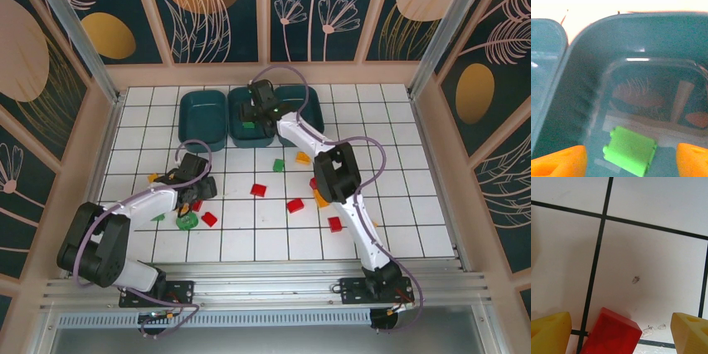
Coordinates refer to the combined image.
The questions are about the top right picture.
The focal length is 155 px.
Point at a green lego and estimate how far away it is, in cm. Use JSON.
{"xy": [628, 150], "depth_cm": 13.4}
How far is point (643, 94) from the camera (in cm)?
18.5
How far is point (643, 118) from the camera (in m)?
0.17
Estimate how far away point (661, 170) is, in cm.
15.3
